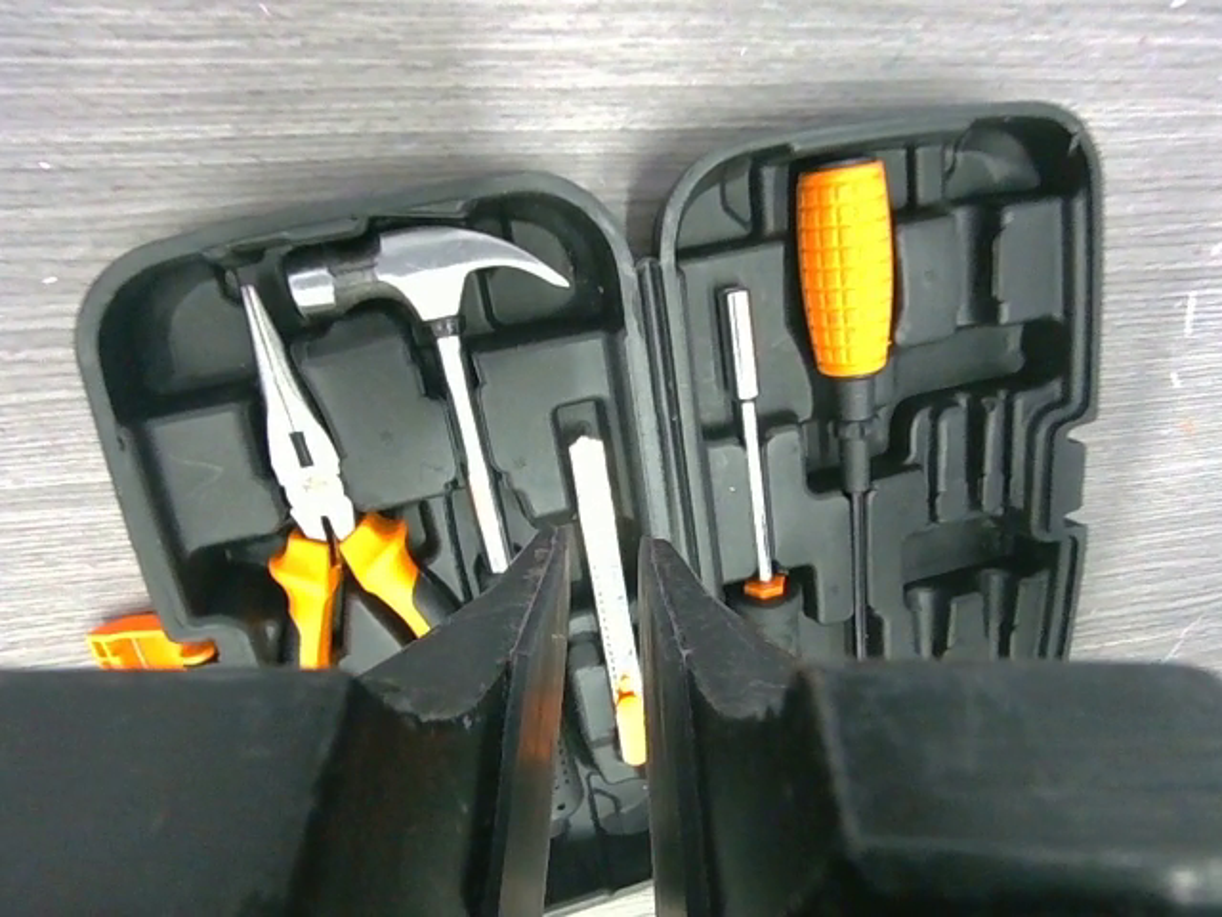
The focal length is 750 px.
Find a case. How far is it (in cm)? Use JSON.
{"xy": [617, 354], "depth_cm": 21.3}
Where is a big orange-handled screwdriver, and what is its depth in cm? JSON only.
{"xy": [846, 253], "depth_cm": 21.8}
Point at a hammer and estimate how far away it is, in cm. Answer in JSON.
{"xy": [417, 268], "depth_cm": 20.0}
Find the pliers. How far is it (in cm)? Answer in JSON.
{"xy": [329, 543], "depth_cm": 22.1}
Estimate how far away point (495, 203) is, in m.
0.198
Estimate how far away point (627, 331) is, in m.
0.209
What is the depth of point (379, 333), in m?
0.204
